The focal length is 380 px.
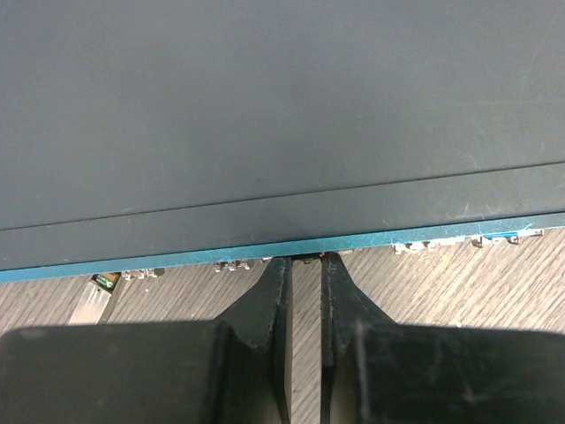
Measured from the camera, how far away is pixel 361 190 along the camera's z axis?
0.416 feet

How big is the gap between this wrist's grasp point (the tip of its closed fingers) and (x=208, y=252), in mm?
37

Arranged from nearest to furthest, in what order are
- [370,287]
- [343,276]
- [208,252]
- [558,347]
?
[558,347]
[343,276]
[208,252]
[370,287]

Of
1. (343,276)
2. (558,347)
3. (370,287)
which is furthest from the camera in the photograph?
(370,287)

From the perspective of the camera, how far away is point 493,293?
0.158m

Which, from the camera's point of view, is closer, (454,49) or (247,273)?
(454,49)

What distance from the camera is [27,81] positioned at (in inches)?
5.83

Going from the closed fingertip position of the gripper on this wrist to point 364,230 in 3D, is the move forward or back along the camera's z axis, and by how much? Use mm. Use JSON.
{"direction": "back", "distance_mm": 22}

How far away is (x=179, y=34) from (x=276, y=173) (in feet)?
0.194

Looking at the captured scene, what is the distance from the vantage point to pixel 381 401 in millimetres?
33

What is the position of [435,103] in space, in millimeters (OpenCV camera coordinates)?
(50, -35, 121)

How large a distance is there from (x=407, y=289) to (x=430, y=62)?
0.095 meters

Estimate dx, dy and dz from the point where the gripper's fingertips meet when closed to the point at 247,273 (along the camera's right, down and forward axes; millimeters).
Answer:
(-25, 10, 31)

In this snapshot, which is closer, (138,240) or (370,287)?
(138,240)

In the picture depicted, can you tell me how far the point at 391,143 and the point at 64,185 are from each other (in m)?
0.120

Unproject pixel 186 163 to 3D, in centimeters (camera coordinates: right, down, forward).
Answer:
(-3.4, -1.7, 13.9)

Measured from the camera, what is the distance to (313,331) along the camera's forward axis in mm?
174

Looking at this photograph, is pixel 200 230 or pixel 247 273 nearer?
pixel 200 230

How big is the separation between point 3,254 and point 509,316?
0.681 ft

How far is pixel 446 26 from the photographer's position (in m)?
0.120

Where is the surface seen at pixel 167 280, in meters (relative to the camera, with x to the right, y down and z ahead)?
(-0.055, 0.033, 0.188)

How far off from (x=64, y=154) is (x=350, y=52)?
11.0cm

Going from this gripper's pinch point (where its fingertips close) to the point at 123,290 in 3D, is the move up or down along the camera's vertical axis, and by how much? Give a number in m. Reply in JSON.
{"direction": "down", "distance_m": 0.019}

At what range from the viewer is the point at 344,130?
5.01 inches

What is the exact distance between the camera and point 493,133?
0.387 feet

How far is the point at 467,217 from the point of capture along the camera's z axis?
0.395 ft

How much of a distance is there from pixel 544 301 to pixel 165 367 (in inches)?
6.86
